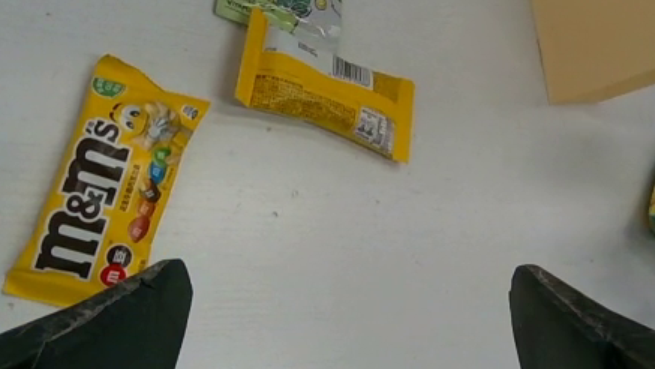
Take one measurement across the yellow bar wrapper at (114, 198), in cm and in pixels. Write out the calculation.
Actual span ≈ 5.6 cm
Opposite edges: (58, 174), (161, 218)
Span in pixels = √((161 - 58)² + (218 - 174)²) = 112 px
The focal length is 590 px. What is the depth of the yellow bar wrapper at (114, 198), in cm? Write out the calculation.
Depth = focal length · actual span / span in pixels = 590 · 5.6 / 112 = 29.5 cm
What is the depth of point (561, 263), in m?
0.531
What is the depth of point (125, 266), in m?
0.307
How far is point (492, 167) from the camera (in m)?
0.497
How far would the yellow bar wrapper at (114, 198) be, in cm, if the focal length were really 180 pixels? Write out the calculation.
Depth = focal length · actual span / span in pixels = 180 · 5.6 / 112 = 9.0 cm
